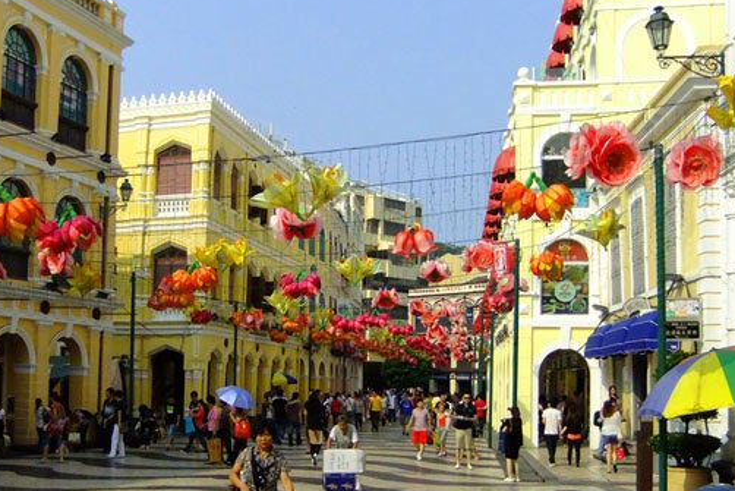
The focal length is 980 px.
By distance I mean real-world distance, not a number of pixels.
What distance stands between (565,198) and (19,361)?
57.0ft

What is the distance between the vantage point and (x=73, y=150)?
2875 centimetres

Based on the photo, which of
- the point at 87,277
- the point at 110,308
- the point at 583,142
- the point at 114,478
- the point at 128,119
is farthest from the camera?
the point at 128,119

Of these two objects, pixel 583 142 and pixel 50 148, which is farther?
pixel 50 148

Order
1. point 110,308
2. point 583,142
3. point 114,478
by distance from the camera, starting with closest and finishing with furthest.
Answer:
point 583,142 → point 114,478 → point 110,308

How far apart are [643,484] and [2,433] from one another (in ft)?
51.7

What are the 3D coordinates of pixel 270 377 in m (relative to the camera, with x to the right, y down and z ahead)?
(-4.90, 6.62, 49.10)

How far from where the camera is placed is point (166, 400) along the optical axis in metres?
41.2

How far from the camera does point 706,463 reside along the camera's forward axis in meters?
15.5

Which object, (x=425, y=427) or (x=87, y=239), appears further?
(x=425, y=427)

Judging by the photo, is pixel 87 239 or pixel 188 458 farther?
pixel 188 458

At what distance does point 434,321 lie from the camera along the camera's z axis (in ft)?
181

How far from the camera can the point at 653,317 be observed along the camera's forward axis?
20.2 metres

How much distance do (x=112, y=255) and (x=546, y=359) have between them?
593 inches

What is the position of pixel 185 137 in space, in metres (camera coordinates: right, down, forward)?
(-7.32, -4.34, 39.48)

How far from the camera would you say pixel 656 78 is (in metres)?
31.8

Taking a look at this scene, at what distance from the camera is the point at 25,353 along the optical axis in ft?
89.4

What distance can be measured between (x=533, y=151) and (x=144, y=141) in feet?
52.5

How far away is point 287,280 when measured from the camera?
99.6 feet

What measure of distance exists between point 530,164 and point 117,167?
1379cm

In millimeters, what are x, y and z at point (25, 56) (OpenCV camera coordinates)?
(-9612, -5304, 27589)

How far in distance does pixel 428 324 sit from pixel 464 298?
40.2 feet

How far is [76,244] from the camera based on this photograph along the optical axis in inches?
756
